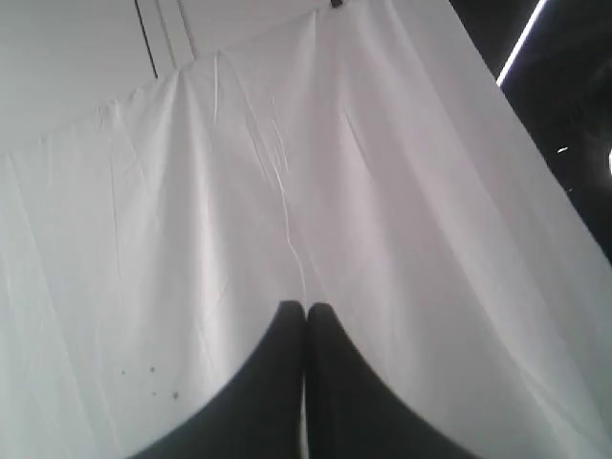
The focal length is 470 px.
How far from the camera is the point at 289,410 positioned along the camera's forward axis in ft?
0.22

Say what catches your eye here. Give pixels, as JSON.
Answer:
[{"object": "white curtain", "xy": [239, 191]}]

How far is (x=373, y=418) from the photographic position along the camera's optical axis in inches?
2.59

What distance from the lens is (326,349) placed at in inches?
3.32

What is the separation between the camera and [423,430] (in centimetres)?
6.2

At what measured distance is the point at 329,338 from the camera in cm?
8.8

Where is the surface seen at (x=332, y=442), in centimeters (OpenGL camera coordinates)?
(0.4, -3.0, -6.1)

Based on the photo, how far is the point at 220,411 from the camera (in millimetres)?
66

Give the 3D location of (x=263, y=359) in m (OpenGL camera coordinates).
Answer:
(-0.007, -0.026, -0.081)

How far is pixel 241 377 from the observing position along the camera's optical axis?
76 millimetres

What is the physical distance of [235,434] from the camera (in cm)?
6.1
